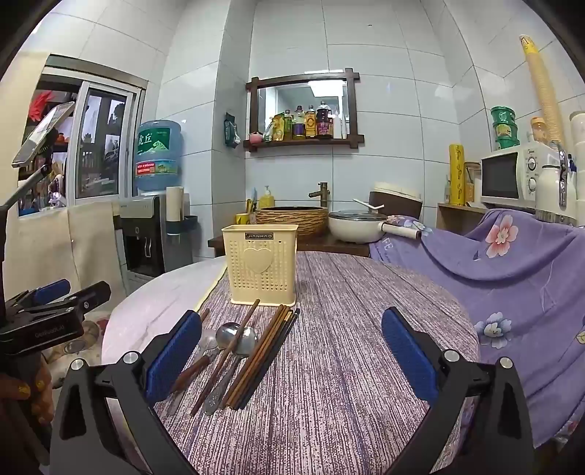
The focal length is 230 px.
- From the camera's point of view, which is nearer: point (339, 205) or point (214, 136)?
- Point (214, 136), it seems.
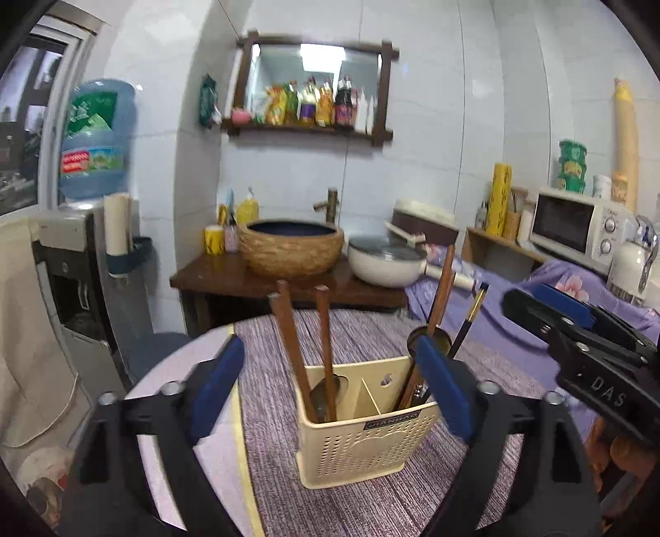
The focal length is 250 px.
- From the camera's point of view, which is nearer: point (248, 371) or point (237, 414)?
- Point (237, 414), it seems.
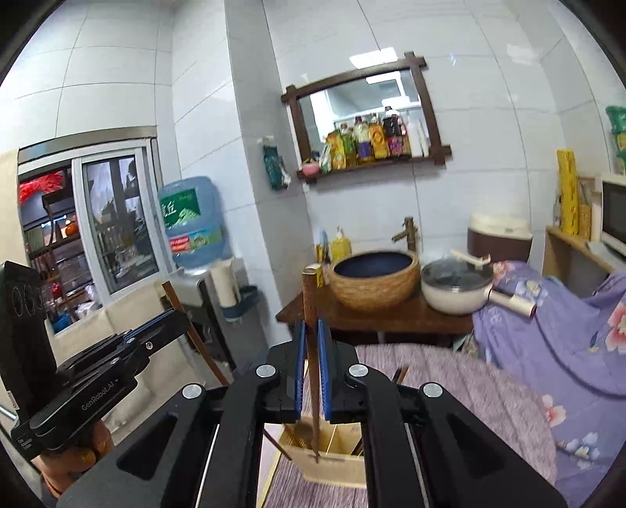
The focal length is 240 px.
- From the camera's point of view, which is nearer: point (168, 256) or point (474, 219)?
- Point (474, 219), it seems.
